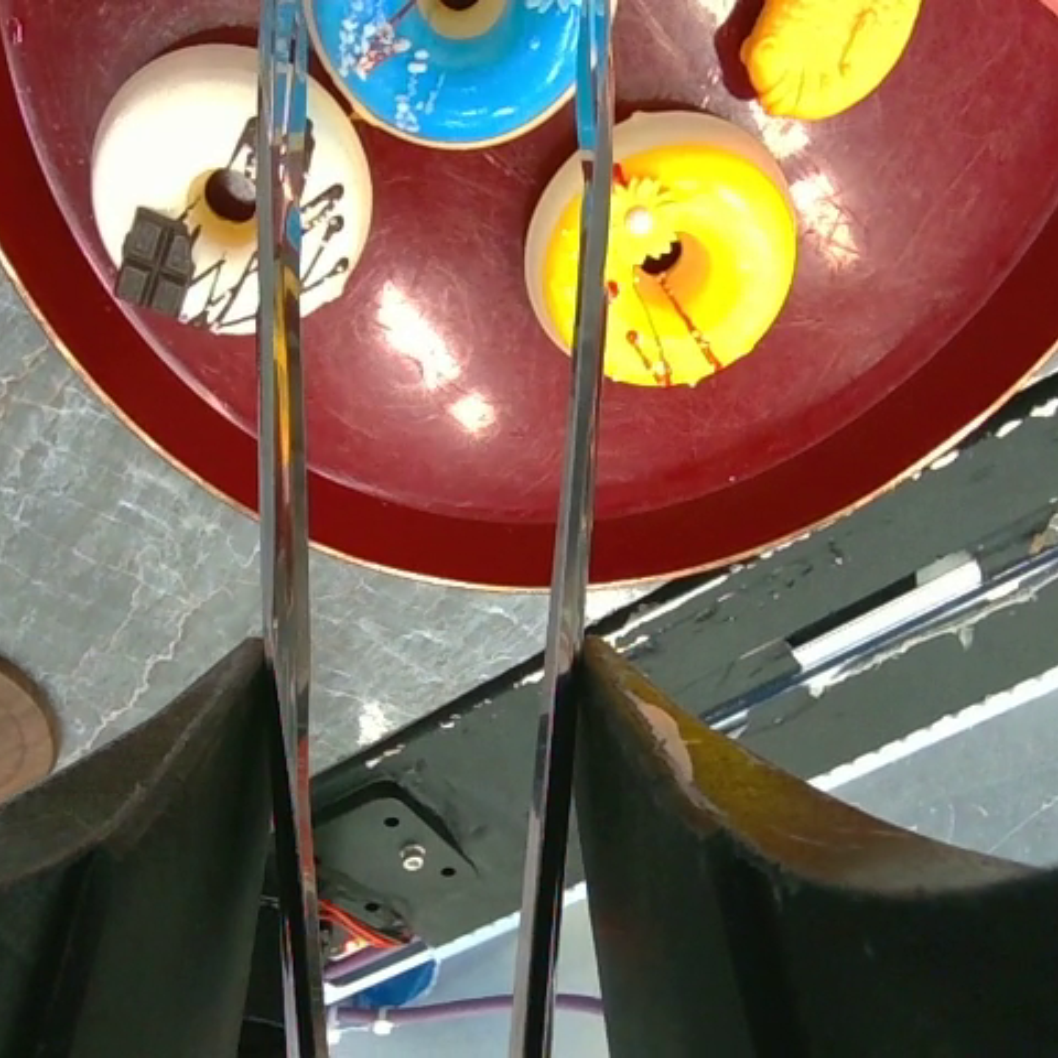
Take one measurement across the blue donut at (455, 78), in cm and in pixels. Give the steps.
Physical size ≈ 5.3 cm
Edges: (333, 73), (574, 73)
Apparent size = 574 − 333 = 241 px
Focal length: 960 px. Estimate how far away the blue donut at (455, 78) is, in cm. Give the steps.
Distance = focal length × physical size / apparent size = 960 × 5.3 / 241 = 21.1 cm
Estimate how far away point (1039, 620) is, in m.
0.343
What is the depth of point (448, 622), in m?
0.338
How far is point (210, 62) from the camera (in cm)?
21.2
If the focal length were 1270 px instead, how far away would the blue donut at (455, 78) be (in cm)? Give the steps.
Distance = focal length × physical size / apparent size = 1270 × 5.3 / 241 = 27.9 cm
